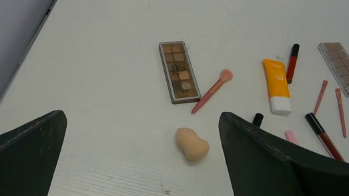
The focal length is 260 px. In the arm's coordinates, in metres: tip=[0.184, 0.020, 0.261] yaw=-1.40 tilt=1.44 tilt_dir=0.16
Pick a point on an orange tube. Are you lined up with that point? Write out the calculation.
Orange tube: pixel (276, 85)
Going straight down, the gripper lands at: (128, 194)
Gap right in the image: about 0.259 m
Gap up in the image: about 0.188 m
Image right, in the arm's axes = (cos(yaw), sin(yaw)) = (cos(-1.40), sin(-1.40)) = (0.170, -0.985)
Image up, in the arm's axes = (-sin(yaw), cos(yaw)) = (0.985, 0.170)
Move = gap right * image right + gap up * image up = 0.259 * (0.170, -0.985) + 0.188 * (0.985, 0.170) = (0.229, -0.223) m
New position = tip + move = (0.184, 0.020) + (0.229, -0.223) = (0.413, -0.203) m
Length of the move = sqrt(0.229^2 + (-0.223)^2) = 0.320 m
Lined up (within 0.02 m)? 0.320 >= 0.02, so no
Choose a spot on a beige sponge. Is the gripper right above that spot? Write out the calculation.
Beige sponge: pixel (192, 145)
Going straight down, the gripper lands at: (128, 194)
Gap right in the image: about 0.089 m
Gap up in the image: about 0.066 m
Image right, in the arm's axes = (cos(yaw), sin(yaw)) = (cos(-1.40), sin(-1.40)) = (0.170, -0.985)
Image up, in the arm's axes = (-sin(yaw), cos(yaw)) = (0.985, 0.170)
Move = gap right * image right + gap up * image up = 0.089 * (0.170, -0.985) + 0.066 * (0.985, 0.170) = (0.080, -0.076) m
New position = tip + move = (0.184, 0.020) + (0.080, -0.076) = (0.264, -0.056) m
Length of the move = sqrt(0.080^2 + (-0.076)^2) = 0.110 m
Lined up (within 0.02 m)? 0.110 >= 0.02, so no
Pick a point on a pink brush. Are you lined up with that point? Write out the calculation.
Pink brush: pixel (212, 90)
Going straight down, the gripper lands at: (128, 194)
Gap right in the image: about 0.139 m
Gap up in the image: about 0.175 m
Image right, in the arm's axes = (cos(yaw), sin(yaw)) = (cos(-1.40), sin(-1.40)) = (0.170, -0.985)
Image up, in the arm's axes = (-sin(yaw), cos(yaw)) = (0.985, 0.170)
Move = gap right * image right + gap up * image up = 0.139 * (0.170, -0.985) + 0.175 * (0.985, 0.170) = (0.196, -0.107) m
New position = tip + move = (0.184, 0.020) + (0.196, -0.107) = (0.380, -0.087) m
Length of the move = sqrt(0.196^2 + (-0.107)^2) = 0.223 m
Lined up (within 0.02 m)? 0.223 >= 0.02, so no
